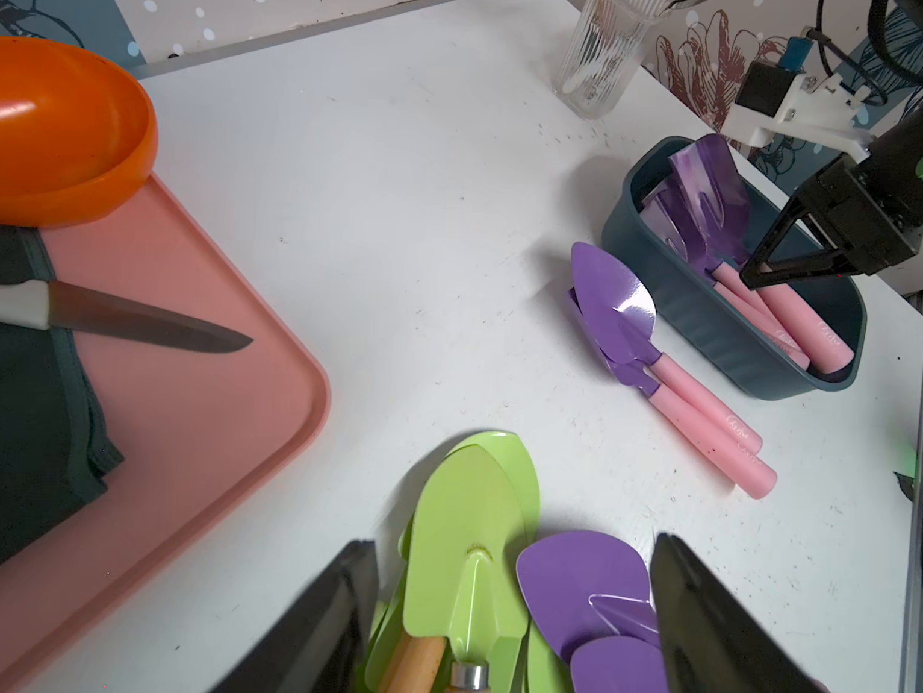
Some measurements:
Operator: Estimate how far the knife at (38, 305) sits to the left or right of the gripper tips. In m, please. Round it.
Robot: 0.25m left
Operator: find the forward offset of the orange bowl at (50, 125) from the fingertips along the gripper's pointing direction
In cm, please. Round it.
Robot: 20cm
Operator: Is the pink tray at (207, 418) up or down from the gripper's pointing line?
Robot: down
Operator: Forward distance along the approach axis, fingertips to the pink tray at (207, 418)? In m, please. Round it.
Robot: 0.12m
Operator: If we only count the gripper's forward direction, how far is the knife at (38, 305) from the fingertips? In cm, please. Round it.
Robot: 13cm
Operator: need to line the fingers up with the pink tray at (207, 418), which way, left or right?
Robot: left
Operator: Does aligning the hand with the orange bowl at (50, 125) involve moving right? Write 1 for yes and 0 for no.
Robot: 0
